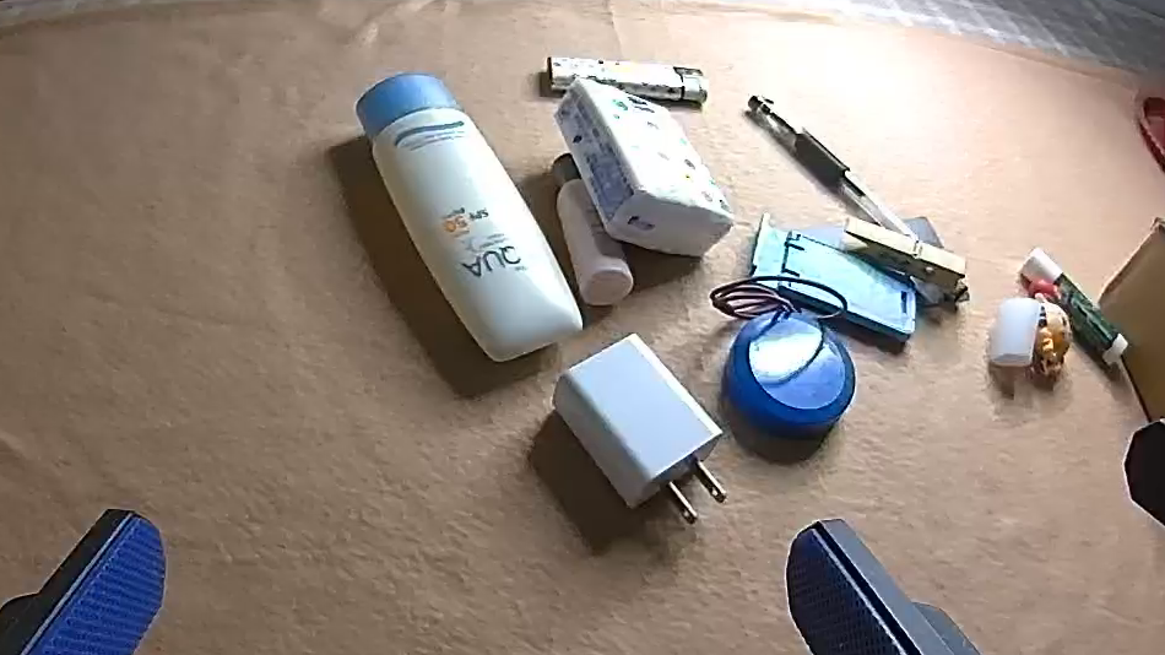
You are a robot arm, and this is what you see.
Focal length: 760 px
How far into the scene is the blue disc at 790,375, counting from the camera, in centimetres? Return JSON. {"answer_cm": 25.5}
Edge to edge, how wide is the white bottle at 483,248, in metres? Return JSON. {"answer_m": 0.045}
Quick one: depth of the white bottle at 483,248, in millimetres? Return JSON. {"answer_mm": 272}
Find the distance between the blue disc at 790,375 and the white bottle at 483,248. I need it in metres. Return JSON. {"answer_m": 0.121}
